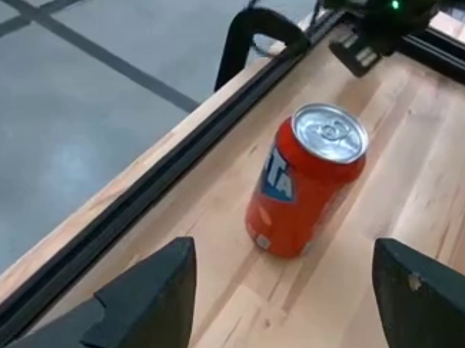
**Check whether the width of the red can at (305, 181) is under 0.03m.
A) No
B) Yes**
A

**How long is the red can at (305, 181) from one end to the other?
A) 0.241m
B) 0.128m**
B

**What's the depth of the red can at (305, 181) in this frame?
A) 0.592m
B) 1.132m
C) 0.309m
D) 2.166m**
C

